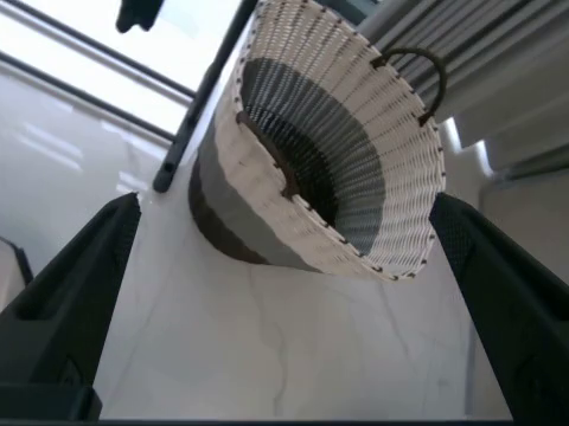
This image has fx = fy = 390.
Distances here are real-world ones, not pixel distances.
What is the distance between the point at (453, 27) and the point at (568, 205), measured point to point? Roughly is fine.
=> 78 cm.
What is the distance between the point at (274, 68) and the point at (547, 140), measured point to point? Roughly is fine.
=> 119 cm.
What is the distance between the point at (484, 160) and the point at (423, 153), measured point to point? Roughly is fine.
=> 96 cm.
What depth would a depth sensor at the camera report for the point at (64, 114)? Roughly is fine.
=> 83 cm.
